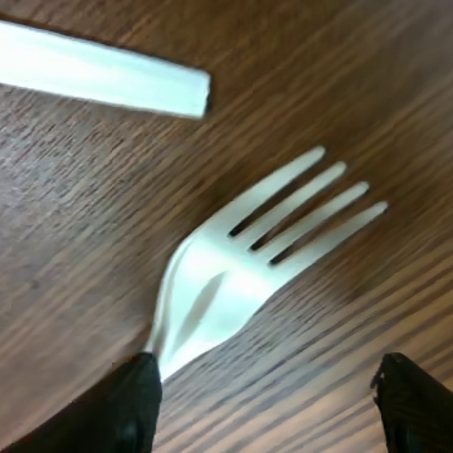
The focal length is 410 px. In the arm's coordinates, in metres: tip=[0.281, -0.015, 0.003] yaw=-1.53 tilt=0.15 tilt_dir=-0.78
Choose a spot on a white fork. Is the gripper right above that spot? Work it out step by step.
White fork: at (249, 266)
Going straight down, the gripper lands at: (263, 332)
Offset right in the image ≈ -0.003 m
Offset up in the image ≈ 0.021 m
Image right, in the arm's axes = (cos(yaw), sin(yaw)) = (cos(-1.53), sin(-1.53)) = (0.041, -0.999)
Image up, in the arm's axes = (-sin(yaw), cos(yaw)) = (0.999, 0.041)
Move = offset right · image right + offset up · image up = -0.003 · (0.041, -0.999) + 0.021 · (0.999, 0.041) = (0.021, 0.004) m
Goal = tip + move = (0.281, -0.015) + (0.021, 0.004) = (0.302, -0.011) m
Distance to move = √(0.021² + 0.004²) = 0.021 m
Lined up (within 0.02 m)? 0.021 ≥ 0.02, so no
